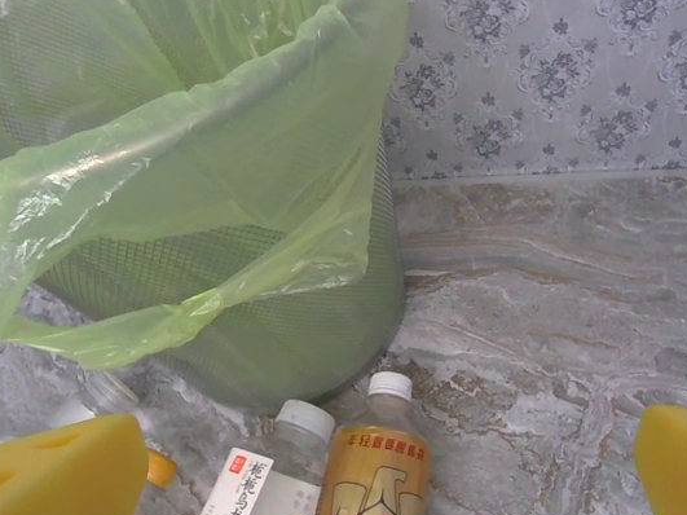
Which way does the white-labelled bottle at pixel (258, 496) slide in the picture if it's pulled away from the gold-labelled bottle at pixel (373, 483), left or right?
Left.
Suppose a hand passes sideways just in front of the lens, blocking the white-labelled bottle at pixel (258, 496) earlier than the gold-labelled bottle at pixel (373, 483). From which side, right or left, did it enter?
Left.
